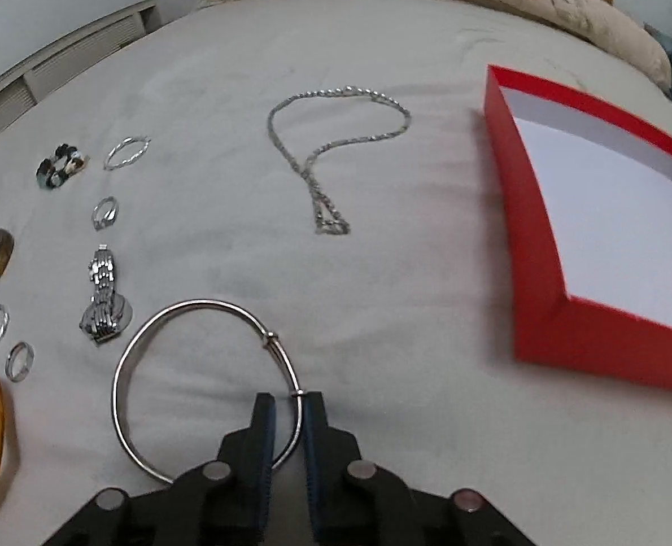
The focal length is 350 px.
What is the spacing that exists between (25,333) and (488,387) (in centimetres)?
19.9

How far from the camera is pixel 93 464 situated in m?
0.081

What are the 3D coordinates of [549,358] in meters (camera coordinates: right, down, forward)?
(0.070, 0.025, 0.094)

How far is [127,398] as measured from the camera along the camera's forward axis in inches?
3.84

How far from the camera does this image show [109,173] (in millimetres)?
194

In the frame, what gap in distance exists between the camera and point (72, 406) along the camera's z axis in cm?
9.4

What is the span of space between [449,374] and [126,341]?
0.379ft

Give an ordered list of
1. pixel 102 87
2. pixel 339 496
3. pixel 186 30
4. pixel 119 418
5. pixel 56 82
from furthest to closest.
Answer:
pixel 56 82
pixel 186 30
pixel 102 87
pixel 119 418
pixel 339 496

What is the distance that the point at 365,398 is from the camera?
98mm

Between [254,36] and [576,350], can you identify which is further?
[254,36]

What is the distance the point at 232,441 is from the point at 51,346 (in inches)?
4.01

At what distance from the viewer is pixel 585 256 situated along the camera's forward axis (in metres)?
0.128

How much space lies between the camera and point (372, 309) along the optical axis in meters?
0.118

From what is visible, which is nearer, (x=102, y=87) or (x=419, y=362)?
(x=419, y=362)

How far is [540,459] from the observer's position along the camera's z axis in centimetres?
8.2

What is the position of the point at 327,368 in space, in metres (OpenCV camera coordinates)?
(-0.002, 0.029, 0.104)

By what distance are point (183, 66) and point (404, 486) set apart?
465 mm
